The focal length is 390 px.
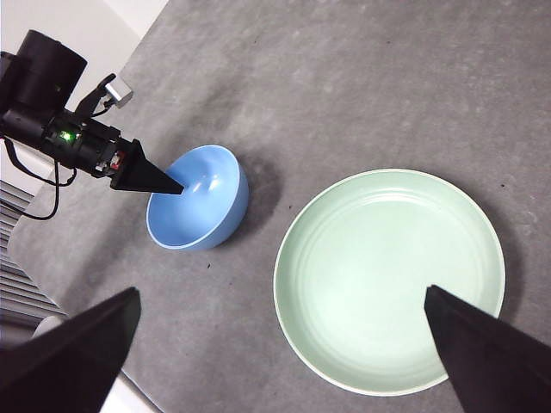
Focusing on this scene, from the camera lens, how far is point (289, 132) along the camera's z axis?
50.0cm

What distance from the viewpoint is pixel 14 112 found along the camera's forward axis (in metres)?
0.38

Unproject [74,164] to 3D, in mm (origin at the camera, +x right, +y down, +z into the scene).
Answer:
(-220, -43, 414)

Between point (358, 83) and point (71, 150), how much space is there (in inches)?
13.16

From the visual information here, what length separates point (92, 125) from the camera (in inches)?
16.36

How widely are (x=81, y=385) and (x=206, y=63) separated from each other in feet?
2.13

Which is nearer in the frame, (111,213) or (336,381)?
(336,381)

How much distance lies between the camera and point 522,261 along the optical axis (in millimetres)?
311

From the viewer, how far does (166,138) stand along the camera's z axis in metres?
0.63

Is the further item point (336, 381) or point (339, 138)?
point (339, 138)

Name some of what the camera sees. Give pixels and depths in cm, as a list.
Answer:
- plate (387,275): 35.3 cm
- bowl (200,211): 50.2 cm

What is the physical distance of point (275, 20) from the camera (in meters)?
0.62

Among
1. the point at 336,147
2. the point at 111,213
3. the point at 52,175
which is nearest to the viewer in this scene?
the point at 336,147

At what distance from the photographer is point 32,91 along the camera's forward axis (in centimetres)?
38.1

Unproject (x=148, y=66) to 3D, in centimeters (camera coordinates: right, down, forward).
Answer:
(-26.3, -27.3, 76.7)

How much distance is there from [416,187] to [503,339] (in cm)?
29.0

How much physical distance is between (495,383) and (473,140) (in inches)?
13.11

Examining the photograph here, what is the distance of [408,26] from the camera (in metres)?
0.48
